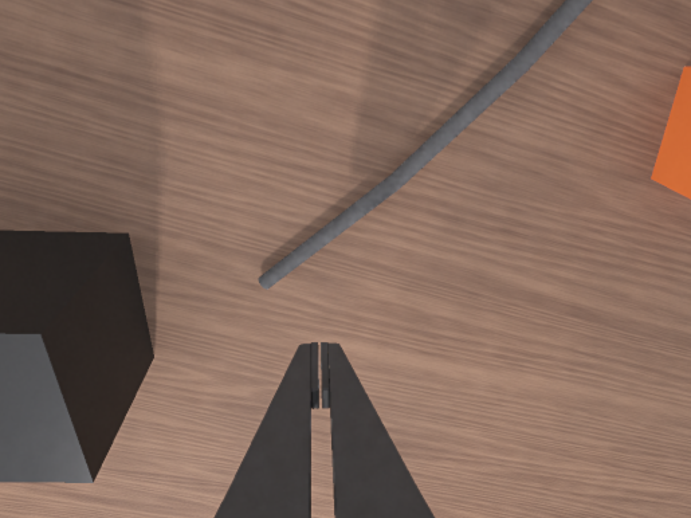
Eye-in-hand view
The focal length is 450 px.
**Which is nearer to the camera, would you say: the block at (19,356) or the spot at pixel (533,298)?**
That would be the block at (19,356).

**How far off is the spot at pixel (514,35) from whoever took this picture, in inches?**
Estimated at 4.8 in.

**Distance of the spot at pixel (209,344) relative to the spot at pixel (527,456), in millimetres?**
Straight line: 148 mm.

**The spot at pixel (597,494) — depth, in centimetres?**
Approximately 21.9 cm.

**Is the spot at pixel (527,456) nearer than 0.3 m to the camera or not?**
yes

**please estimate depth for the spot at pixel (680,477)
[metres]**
0.215 m, roughly.

